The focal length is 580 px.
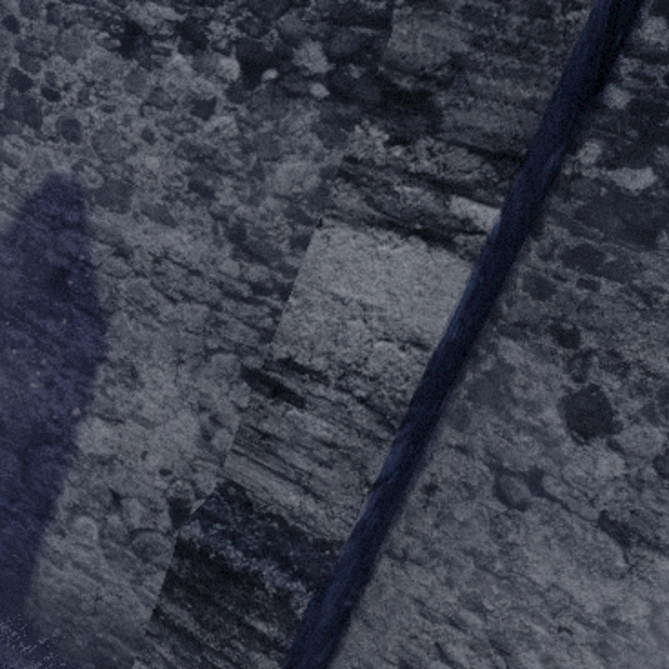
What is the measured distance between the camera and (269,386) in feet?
7.74

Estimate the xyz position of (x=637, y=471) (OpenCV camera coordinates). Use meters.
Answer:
(1.54, 0.70, 2.82)

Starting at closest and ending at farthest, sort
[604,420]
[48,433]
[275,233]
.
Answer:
[604,420] → [275,233] → [48,433]

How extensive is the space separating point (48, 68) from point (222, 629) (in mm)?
3836

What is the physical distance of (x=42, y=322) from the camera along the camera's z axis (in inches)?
165

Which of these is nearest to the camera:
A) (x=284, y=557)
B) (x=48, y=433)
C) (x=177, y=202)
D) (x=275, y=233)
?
(x=284, y=557)

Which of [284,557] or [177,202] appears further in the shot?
[177,202]

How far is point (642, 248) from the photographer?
2895 millimetres

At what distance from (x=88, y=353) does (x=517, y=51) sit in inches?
126

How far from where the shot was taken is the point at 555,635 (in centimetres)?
290

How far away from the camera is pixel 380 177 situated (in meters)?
2.25

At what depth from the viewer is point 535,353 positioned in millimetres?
3035

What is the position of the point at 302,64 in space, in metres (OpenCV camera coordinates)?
(-0.17, -1.52, 3.59)

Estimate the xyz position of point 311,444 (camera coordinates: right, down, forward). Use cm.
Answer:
(-9, 45, 228)

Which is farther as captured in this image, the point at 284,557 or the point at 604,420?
the point at 604,420

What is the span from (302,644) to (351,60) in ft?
10.0

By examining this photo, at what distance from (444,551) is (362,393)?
1.44 metres

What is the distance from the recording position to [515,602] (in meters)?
2.98

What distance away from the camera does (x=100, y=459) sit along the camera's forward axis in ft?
13.0

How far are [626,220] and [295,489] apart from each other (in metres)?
2.10

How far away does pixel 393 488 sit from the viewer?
2764 mm

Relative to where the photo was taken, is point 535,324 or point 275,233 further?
point 275,233

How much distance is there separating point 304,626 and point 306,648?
337 millimetres
